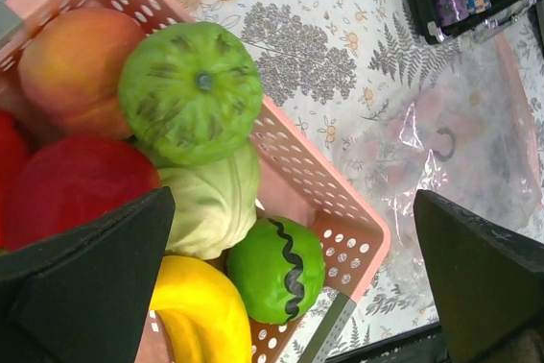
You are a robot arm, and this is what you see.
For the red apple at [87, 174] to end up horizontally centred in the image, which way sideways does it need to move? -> right
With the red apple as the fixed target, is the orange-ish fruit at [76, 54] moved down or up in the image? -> down
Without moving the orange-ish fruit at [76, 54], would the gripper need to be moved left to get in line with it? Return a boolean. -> true
